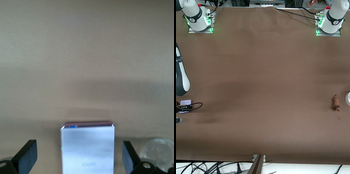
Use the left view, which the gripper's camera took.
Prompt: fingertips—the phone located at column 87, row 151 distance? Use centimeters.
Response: ~5.8cm

